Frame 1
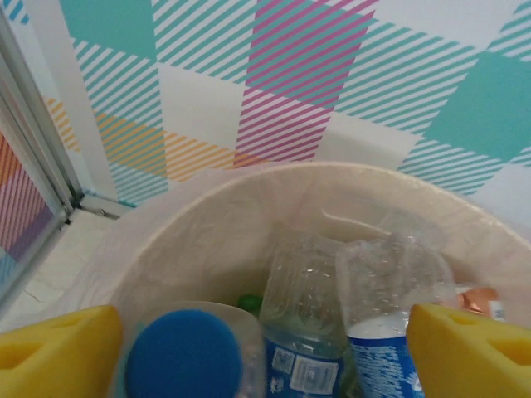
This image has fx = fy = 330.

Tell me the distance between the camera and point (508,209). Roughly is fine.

0.35 meters.

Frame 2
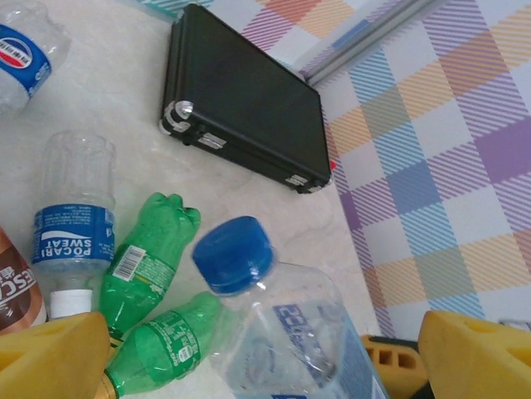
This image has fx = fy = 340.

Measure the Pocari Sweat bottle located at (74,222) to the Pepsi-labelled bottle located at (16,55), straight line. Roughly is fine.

0.16 meters.

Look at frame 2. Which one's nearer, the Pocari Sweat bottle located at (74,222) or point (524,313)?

The Pocari Sweat bottle located at (74,222).

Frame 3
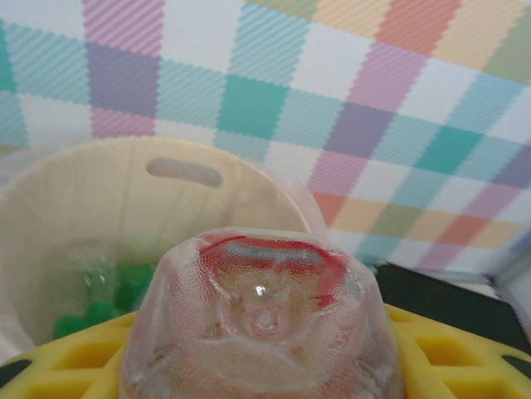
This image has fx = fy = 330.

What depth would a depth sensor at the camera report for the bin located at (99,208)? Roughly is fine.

0.36 meters.

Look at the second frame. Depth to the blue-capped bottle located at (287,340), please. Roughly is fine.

0.13 meters.

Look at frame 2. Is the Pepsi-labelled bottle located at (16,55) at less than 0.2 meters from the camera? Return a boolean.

False

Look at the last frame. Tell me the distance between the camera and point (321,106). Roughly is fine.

0.48 meters.

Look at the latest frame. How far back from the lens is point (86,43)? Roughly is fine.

0.39 meters.

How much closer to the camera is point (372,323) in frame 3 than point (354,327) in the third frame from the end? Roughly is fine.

0.10 meters.

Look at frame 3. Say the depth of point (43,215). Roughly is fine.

0.29 meters.

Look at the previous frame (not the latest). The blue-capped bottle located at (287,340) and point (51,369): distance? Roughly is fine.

0.08 meters.

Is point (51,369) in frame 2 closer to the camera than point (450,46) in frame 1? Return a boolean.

True

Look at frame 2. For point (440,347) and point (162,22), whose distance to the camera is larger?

Point (162,22).

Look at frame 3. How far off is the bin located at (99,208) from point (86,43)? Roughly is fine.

0.20 meters.

